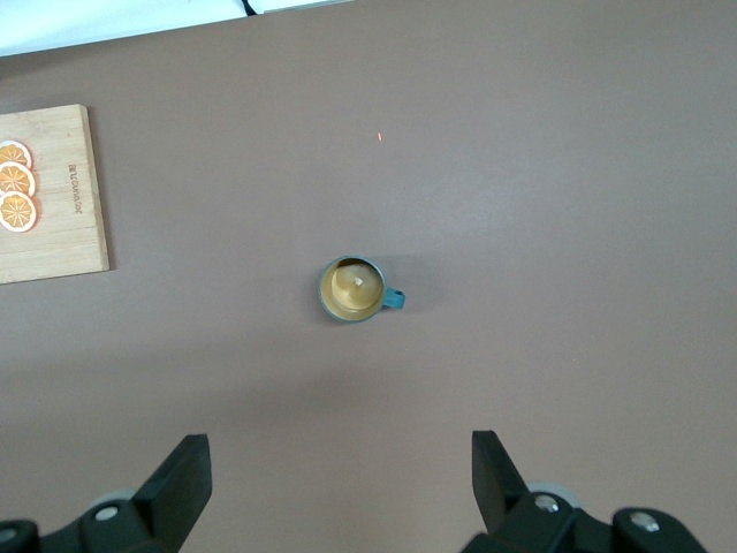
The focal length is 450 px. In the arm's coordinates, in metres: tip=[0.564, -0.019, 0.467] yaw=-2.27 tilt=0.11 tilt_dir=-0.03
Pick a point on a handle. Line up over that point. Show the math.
Handle: pixel (393, 296)
Going straight down, the gripper lands at: (384, 310)
Offset right in the picture ≈ 0.013 m
Offset up in the picture ≈ 0.023 m
Picture right, in the arm's axes = (cos(yaw), sin(yaw)) = (cos(-2.27), sin(-2.27)) = (-0.644, -0.765)
Picture up, in the arm's axes = (-sin(yaw), cos(yaw)) = (0.765, -0.644)
Move = offset right × picture right + offset up × picture up = 0.013 × (-0.644, -0.765) + 0.023 × (0.765, -0.644) = (0.009, -0.025) m
Target = tip + move = (0.564, -0.019) + (0.009, -0.025) = (0.573, -0.044) m
Distance to move = √(0.009² + (-0.025)²) = 0.027 m
Lined up to begin with (within 0.02 m)? 0.027 ≥ 0.02, so no
